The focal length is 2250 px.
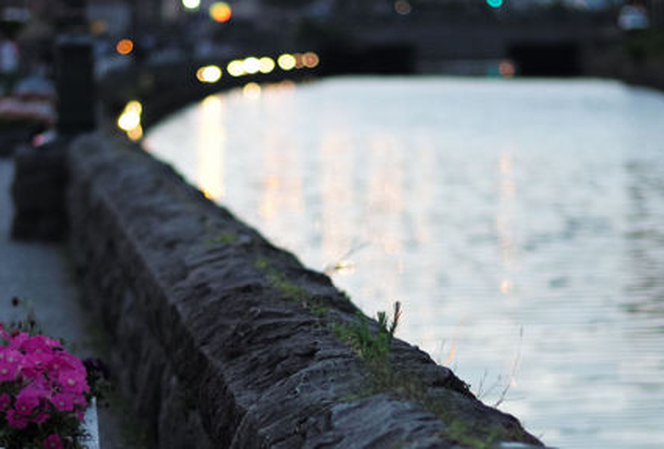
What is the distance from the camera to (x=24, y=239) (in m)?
20.7

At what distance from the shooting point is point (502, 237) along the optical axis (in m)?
25.6

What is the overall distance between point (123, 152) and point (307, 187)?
15.6 meters

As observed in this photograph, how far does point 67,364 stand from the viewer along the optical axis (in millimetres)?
6897

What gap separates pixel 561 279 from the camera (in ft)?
68.5

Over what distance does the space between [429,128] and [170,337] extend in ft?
164

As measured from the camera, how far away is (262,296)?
7.91 m

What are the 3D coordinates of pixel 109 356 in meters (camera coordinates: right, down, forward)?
(-1.25, 0.74, 12.65)

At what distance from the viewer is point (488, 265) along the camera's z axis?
2223 centimetres

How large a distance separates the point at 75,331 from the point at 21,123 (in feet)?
62.7

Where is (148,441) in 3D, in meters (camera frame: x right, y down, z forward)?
(-0.78, 0.93, 9.58)

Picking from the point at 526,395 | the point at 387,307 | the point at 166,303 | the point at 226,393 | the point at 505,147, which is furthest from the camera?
the point at 505,147

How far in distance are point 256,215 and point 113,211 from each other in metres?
14.2

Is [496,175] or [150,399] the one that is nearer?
[150,399]

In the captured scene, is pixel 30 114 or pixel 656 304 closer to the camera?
pixel 656 304

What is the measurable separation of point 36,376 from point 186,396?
1.32 meters

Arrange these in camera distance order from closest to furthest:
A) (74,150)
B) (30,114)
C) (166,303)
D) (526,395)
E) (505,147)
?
(166,303)
(526,395)
(74,150)
(30,114)
(505,147)

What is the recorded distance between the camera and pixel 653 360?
15.3m

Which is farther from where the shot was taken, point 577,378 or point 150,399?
point 577,378

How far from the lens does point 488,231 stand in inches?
1040

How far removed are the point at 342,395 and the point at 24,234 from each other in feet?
50.0

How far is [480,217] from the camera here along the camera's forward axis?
28564mm

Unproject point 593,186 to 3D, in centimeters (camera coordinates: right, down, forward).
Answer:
(394, -57, 3424)
